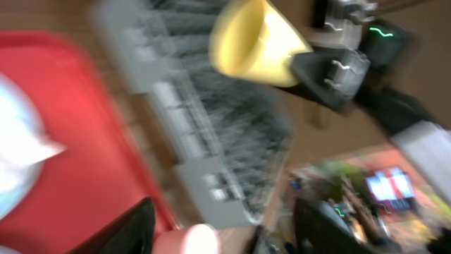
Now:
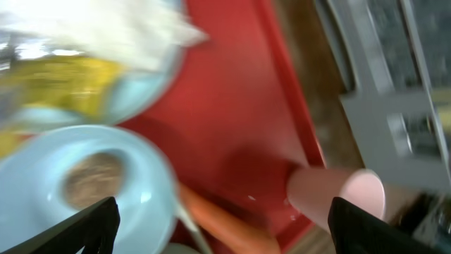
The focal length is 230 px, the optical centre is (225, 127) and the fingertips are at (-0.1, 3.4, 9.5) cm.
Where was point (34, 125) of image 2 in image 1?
out of view
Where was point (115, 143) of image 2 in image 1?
out of view
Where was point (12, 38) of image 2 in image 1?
out of view
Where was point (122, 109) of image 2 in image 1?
out of view
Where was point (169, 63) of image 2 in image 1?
[27, 176]
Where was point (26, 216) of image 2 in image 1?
out of view
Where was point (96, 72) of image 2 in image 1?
out of view
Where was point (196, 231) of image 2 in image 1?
out of view
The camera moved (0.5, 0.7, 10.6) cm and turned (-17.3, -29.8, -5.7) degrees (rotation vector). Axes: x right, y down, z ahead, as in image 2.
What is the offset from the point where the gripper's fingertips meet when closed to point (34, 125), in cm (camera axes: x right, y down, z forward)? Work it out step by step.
In image 1: out of view, so can't triangulate
Depth ≈ 16.5 cm
Right of the camera ≈ -13.9 cm
Down from the camera ≈ -0.2 cm
From the fingertips = (right, down, depth) − fingertips = (-13.9, -0.2, 16.5) − (-0.1, 3.4, 9.5) = (-13.8, -3.6, 7.0) cm
Between the fingers? no
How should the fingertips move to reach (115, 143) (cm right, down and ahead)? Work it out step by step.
In image 1: out of view, so can't triangulate
Depth ≈ 18.7 cm
Right of the camera = (x − centre x) × depth ÷ focal length = (115 − 225) × 18.7 ÷ 230 = -8.9 cm
Down from the camera = (y − centre y) × depth ÷ focal length = (143 − 127) × 18.7 ÷ 230 = 1.3 cm
From the fingertips = (right, down, depth) − fingertips = (-8.9, 1.3, 18.7) − (-0.1, 3.4, 9.5) = (-8.8, -2.1, 9.2) cm
Between the fingers? no
